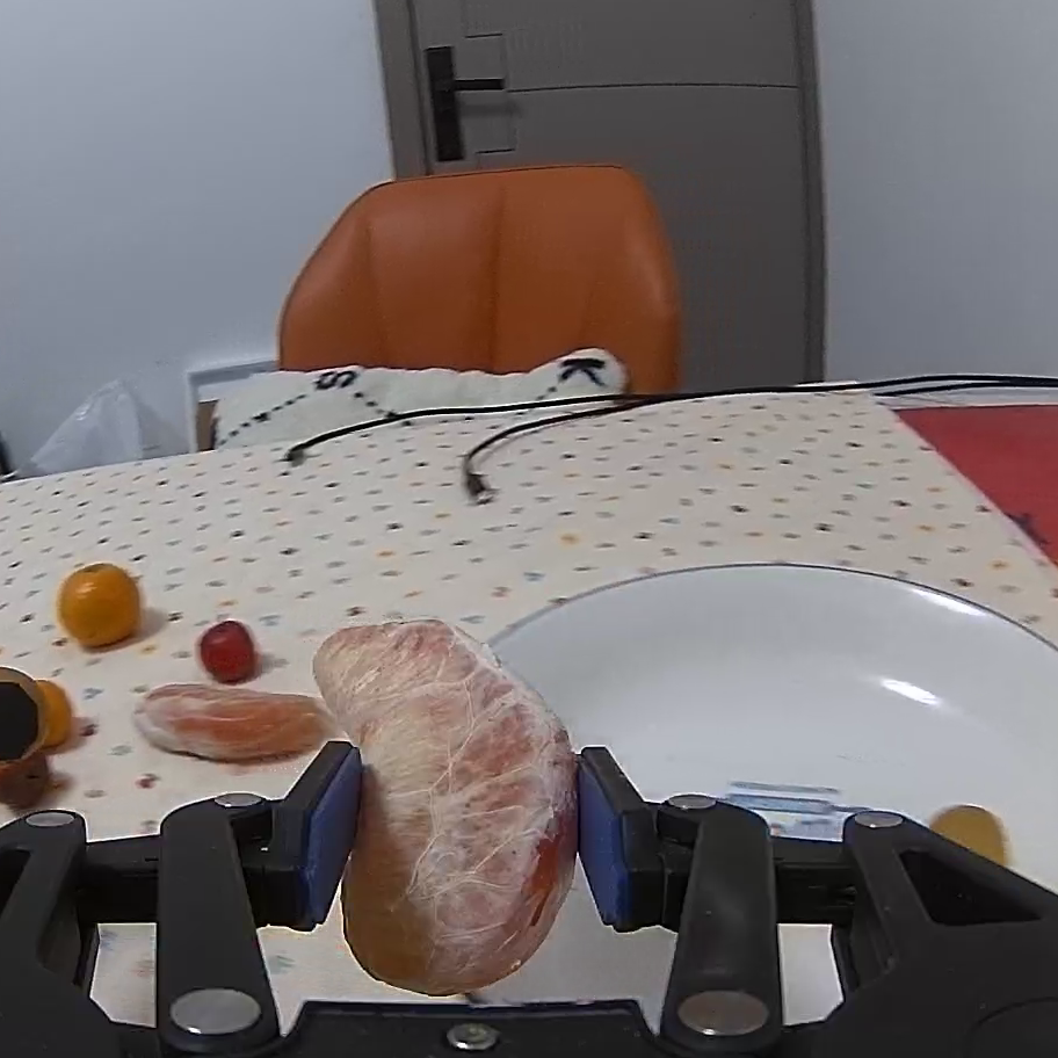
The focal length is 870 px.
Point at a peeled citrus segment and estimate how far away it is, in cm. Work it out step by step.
Location: (224, 723)
Edges: (227, 760), (235, 687)
Apparent span = √((235 − 227)² + (760 − 687)²) = 73 px
True span ≈ 2.5 cm
Depth = focal length × true span / apparent span = 870 × 2.5 / 73 = 29.8 cm
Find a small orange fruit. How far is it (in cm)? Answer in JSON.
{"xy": [101, 602], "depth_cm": 35.8}
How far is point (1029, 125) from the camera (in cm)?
87.2
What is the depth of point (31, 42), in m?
1.45
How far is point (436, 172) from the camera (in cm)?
161.5
